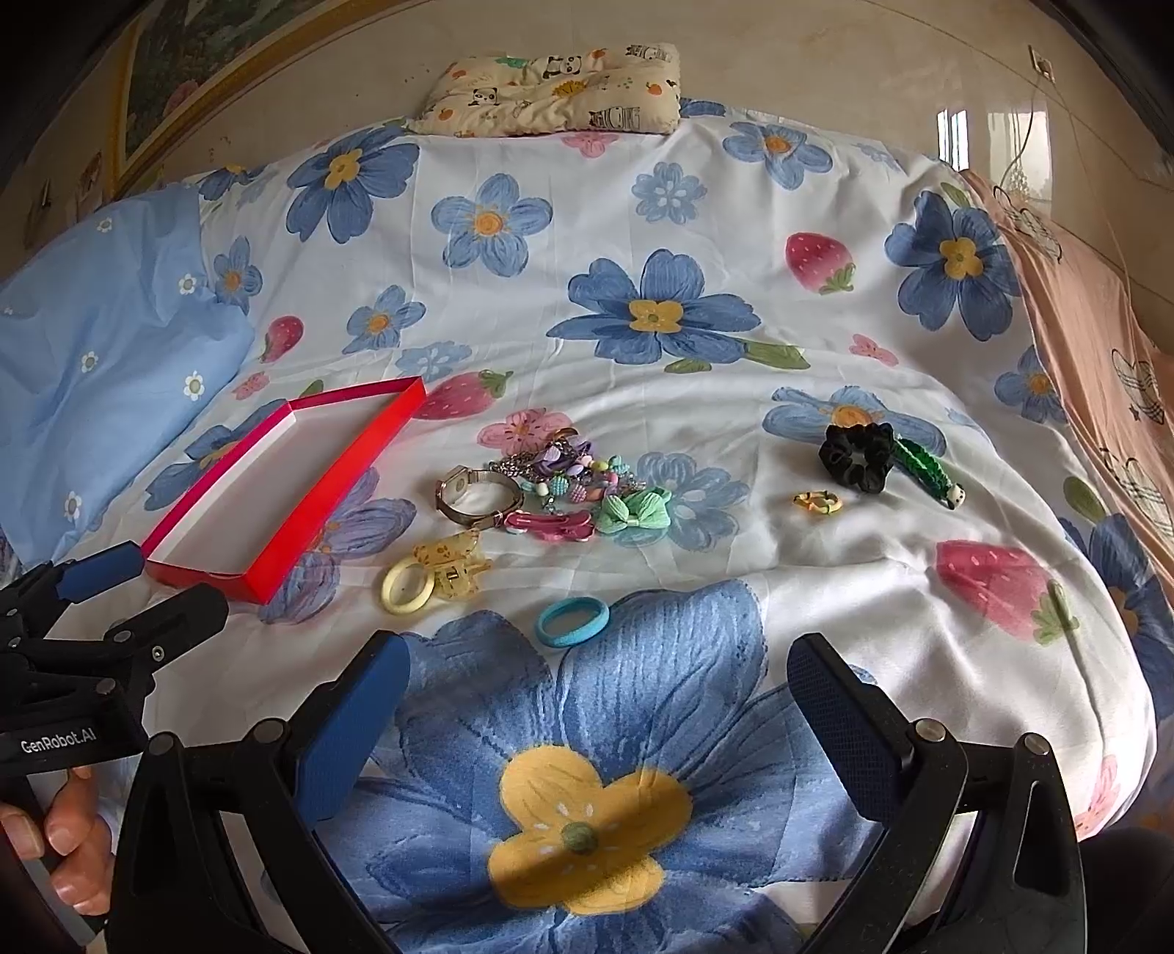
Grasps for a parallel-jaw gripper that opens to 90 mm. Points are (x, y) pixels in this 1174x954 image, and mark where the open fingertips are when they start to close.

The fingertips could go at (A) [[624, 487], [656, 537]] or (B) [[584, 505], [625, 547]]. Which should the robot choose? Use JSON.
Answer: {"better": "A", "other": "slips"}

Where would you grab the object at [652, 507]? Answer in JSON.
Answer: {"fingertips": [[622, 495], [657, 529]]}

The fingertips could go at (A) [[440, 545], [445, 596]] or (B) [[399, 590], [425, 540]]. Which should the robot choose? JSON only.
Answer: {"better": "A", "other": "slips"}

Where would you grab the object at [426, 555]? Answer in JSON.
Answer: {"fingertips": [[390, 582], [503, 531]]}

